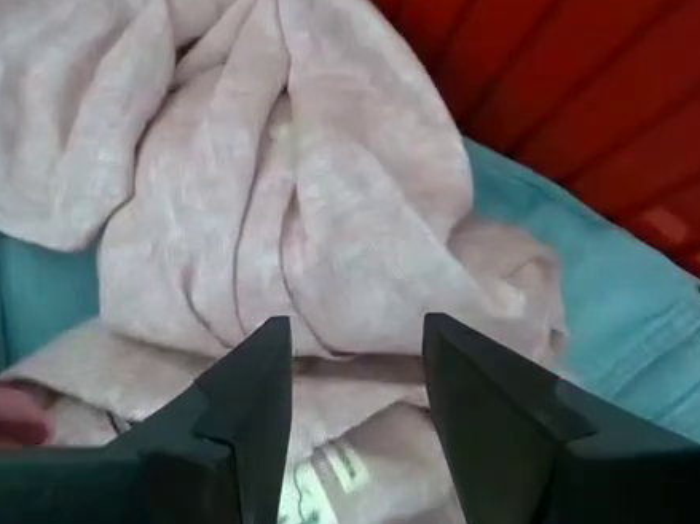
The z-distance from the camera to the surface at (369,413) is 18 cm.
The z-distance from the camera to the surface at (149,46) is 24 cm.
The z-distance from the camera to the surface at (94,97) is 22 cm.
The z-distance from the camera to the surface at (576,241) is 28 cm.
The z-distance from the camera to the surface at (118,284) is 18 cm.
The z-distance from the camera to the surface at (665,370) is 26 cm.
